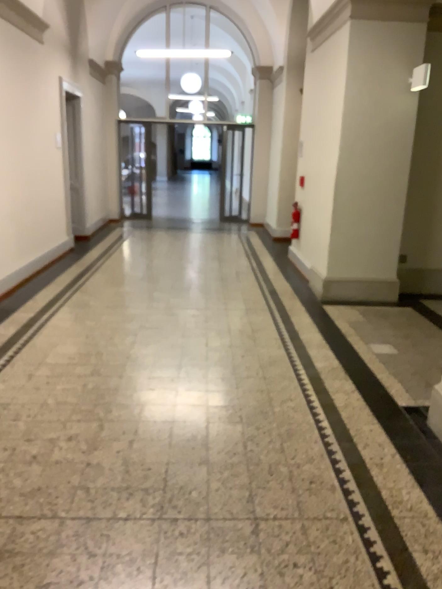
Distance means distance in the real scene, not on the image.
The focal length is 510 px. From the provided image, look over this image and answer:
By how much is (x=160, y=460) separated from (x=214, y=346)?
1.60m

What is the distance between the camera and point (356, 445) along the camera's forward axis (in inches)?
108

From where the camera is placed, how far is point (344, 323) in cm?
480

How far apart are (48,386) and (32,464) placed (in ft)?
2.85

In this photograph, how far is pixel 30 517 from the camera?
7.10 ft

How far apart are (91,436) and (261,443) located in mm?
930

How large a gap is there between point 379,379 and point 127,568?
2243 millimetres

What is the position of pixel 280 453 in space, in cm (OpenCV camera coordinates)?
(32, 84, 269)

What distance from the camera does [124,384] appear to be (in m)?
3.40

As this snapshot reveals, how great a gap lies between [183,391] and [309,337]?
1.46 meters

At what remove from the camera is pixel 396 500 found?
7.62ft

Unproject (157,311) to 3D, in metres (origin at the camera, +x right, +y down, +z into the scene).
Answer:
(-0.61, 0.17, 4.94)

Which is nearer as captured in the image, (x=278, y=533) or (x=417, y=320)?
(x=278, y=533)

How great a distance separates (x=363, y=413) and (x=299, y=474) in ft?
2.60

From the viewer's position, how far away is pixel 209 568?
6.31 ft

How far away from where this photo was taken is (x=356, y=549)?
203cm

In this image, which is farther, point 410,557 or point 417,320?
point 417,320

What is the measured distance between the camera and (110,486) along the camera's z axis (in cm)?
237

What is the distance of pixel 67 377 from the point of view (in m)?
3.47

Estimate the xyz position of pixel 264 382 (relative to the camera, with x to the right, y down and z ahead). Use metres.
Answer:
(0.30, 0.61, 3.51)
